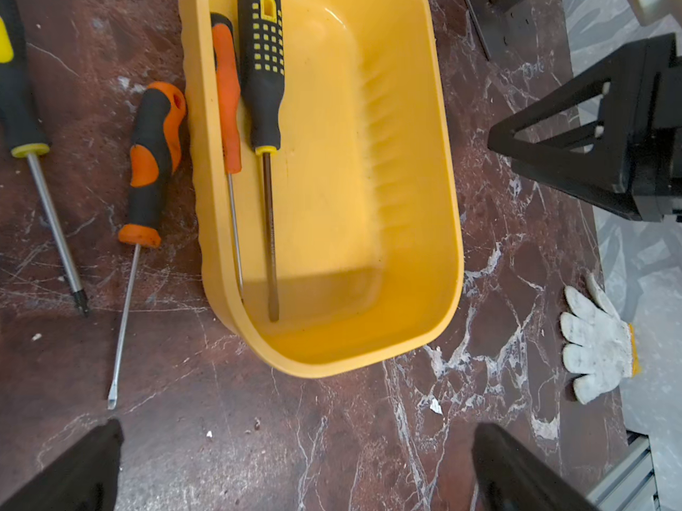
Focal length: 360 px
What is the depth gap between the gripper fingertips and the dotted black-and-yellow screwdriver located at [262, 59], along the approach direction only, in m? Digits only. 0.170
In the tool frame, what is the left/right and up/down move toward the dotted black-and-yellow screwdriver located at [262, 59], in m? left: 0.018, up: 0.081
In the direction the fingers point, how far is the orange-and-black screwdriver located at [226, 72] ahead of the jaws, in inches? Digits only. 6.2
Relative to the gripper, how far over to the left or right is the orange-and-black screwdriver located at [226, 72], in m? left: 0.037
